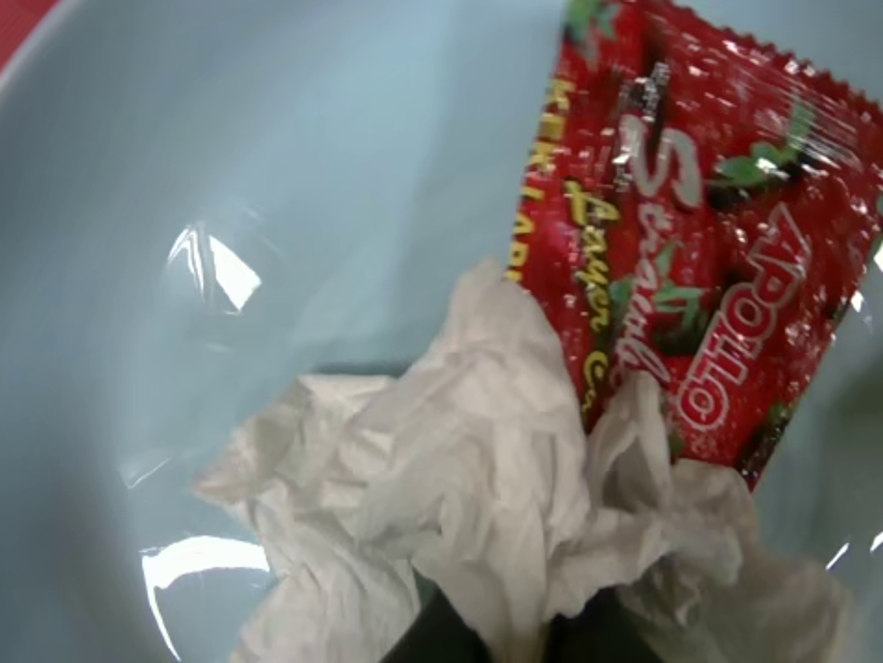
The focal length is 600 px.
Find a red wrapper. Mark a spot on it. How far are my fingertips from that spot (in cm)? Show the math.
Where the fingertips would meet: at (524, 545), depth ≈ 9.5 cm
Red wrapper: at (721, 170), depth ≈ 9.1 cm
Ahead = object depth - fingertip depth = 9.1 - 9.5 = -0.4 cm
Right of the fingertips ≈ 3.0 cm
Down from the fingertips ≈ -5.8 cm
Distance = sqrt(ahead^2 + right^2 + down^2) = sqrt((-0.4)^2 + 3.0^2 + (-5.8)^2) = 6.5 cm
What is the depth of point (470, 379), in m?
0.089
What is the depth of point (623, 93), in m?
0.089
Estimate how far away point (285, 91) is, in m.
0.076
